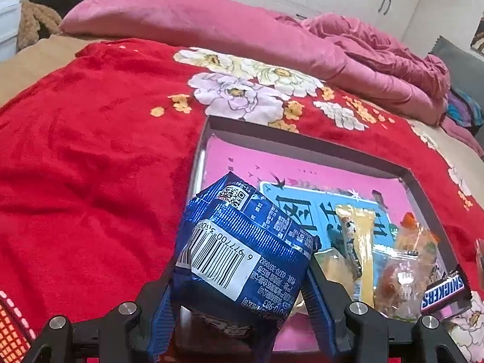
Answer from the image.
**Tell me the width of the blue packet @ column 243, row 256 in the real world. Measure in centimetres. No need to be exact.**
6 centimeters.

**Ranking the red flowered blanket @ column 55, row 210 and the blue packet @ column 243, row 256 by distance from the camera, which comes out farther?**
The red flowered blanket.

